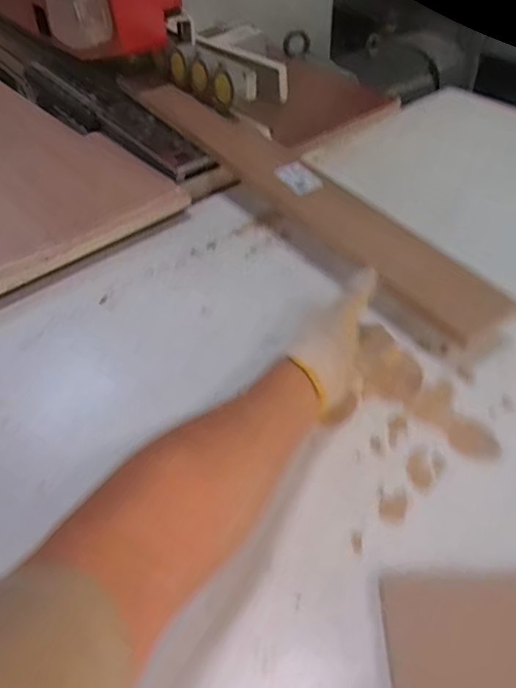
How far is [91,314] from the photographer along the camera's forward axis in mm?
606

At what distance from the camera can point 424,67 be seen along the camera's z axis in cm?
119.7

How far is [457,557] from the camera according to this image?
1.401 feet

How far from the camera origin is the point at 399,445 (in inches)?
19.57

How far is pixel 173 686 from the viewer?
377 millimetres

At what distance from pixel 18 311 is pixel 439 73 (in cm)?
109.4

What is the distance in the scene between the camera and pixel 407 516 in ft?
1.477

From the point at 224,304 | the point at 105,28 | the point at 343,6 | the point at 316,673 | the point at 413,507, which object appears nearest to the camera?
the point at 316,673

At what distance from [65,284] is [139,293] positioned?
3.81 inches

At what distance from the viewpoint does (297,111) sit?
93.5 cm

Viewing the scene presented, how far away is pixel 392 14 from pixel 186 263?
117.1 cm

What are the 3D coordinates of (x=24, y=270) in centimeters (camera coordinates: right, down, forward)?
(-28.0, -8.8, 64.6)

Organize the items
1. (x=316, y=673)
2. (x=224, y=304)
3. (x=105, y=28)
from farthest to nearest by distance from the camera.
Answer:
(x=105, y=28)
(x=224, y=304)
(x=316, y=673)

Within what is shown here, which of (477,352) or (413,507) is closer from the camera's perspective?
(413,507)

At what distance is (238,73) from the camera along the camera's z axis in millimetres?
765

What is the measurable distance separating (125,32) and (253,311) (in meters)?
0.502

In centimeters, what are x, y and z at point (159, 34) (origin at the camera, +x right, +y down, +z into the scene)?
(-15.3, -47.9, 83.5)

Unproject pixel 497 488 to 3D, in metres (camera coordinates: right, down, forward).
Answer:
(0.204, 0.123, 0.459)

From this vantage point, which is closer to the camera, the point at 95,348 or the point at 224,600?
the point at 224,600

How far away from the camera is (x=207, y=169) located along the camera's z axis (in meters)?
0.772

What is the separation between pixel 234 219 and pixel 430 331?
1.016 ft

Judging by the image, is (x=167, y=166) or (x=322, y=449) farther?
(x=167, y=166)

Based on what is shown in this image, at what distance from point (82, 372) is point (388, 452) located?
31.5 centimetres
